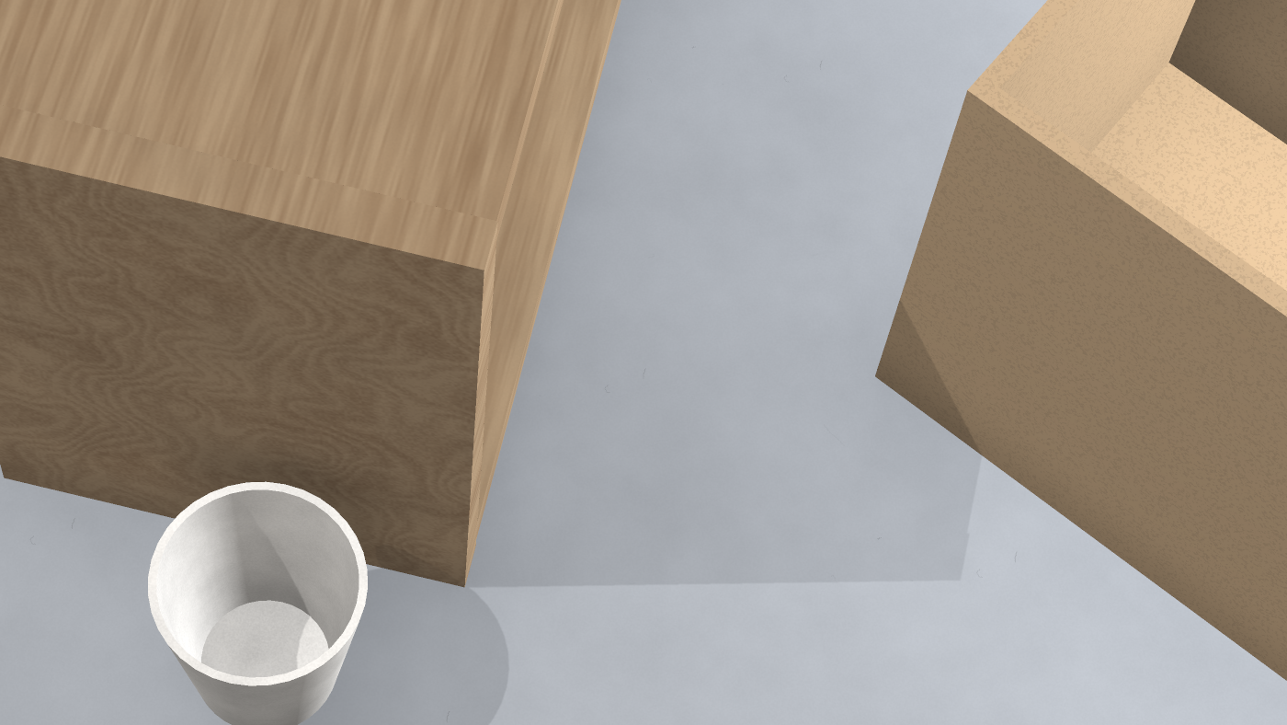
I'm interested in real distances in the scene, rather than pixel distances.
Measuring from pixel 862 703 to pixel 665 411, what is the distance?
0.138m

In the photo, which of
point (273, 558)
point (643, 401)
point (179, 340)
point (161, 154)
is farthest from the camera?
point (643, 401)

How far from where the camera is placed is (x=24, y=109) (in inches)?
38.44

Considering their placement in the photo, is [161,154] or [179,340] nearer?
[161,154]

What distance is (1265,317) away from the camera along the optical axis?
1031mm

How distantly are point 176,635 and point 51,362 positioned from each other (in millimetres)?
107

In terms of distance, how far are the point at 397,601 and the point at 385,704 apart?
0.041 m

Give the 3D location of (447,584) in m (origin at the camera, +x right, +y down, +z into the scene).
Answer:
(-0.073, 0.083, 1.197)

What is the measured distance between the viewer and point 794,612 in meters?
1.203

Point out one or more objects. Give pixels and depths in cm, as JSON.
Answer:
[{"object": "cup", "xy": [259, 600], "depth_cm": 118.5}]

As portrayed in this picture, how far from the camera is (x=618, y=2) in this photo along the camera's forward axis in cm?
129.7

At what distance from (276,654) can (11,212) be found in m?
0.242

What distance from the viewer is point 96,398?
1.116 meters

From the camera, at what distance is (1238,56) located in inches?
50.44

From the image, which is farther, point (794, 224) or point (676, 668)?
point (794, 224)

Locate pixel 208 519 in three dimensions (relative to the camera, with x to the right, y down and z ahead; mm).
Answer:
(-153, 55, 1125)

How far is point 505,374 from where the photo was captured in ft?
3.995

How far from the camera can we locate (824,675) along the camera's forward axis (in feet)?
3.913
